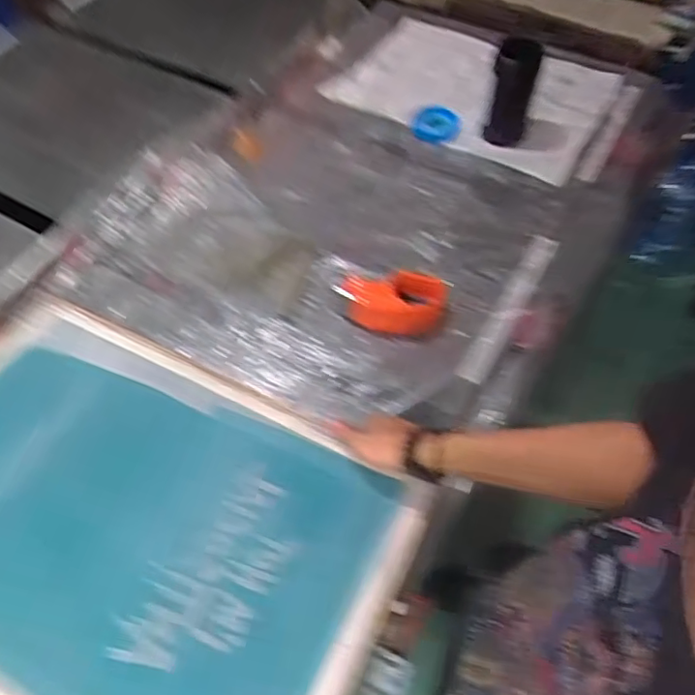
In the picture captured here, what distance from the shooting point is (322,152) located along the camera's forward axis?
1.12 meters

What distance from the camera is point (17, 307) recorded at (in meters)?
0.90

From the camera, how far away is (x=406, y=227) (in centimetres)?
102.3

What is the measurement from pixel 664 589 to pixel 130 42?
1.56 m

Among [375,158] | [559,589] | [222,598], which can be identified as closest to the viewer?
[559,589]

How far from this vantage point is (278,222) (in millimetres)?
1025

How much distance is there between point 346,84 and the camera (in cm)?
126.7

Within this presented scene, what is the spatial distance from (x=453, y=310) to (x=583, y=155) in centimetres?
46.6

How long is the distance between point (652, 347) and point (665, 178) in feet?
1.90

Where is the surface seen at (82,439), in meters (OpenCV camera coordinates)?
(-0.352, 0.123, 0.760)

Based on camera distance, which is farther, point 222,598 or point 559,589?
point 222,598

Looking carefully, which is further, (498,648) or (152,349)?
(152,349)

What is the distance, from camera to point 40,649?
2.246ft

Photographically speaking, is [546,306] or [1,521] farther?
[546,306]

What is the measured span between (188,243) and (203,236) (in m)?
0.03

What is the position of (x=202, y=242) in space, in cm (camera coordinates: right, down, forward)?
(-25.5, -18.5, 100.7)

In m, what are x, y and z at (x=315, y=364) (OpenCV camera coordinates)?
(-0.050, 0.026, 0.875)

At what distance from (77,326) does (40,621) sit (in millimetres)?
409

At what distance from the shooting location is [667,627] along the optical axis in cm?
27.2

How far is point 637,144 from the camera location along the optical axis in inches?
45.06

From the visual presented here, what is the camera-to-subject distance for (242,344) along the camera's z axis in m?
0.89

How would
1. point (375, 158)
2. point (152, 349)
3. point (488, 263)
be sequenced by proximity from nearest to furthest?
point (152, 349) → point (488, 263) → point (375, 158)

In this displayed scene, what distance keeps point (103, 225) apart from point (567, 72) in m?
0.99
